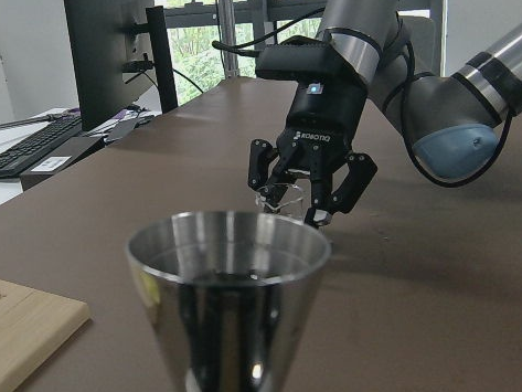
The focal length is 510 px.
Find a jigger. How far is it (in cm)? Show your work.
Pixel: (217, 340)
Edges: (146, 311), (308, 311)
Size in pixels = 308 - 146 = 162 px
Physical size ≈ 4.5 cm
Distance = focal length * physical size / size in pixels = 510 * 4.5 / 162 = 14.2 cm
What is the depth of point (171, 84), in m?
1.19
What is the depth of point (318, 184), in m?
0.51
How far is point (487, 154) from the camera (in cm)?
53.7
